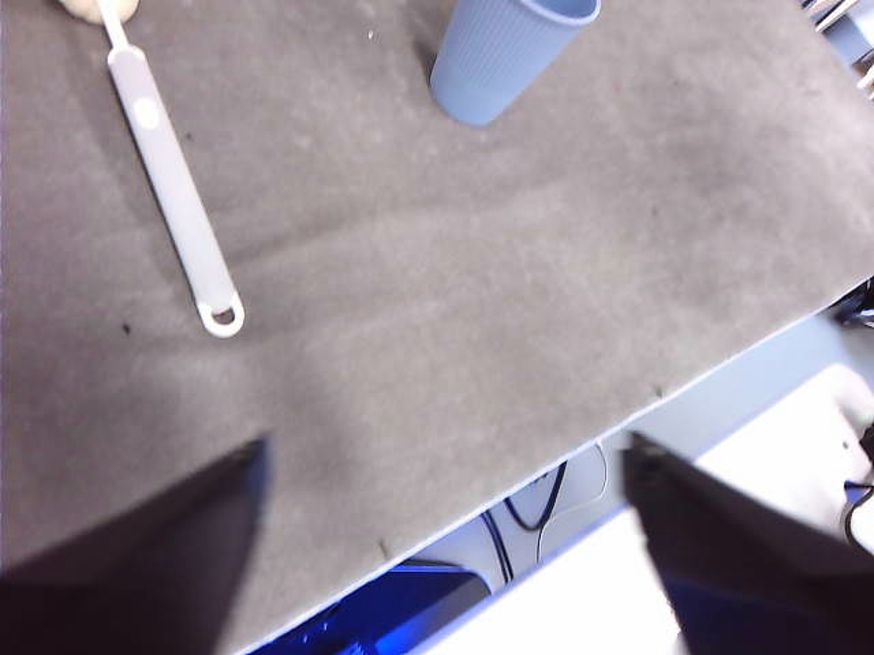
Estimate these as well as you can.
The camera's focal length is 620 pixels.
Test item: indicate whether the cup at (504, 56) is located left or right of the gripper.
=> Right.
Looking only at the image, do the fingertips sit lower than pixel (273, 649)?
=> No.
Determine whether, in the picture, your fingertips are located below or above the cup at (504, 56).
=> Below.
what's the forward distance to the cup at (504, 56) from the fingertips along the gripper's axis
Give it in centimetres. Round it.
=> 28 cm.
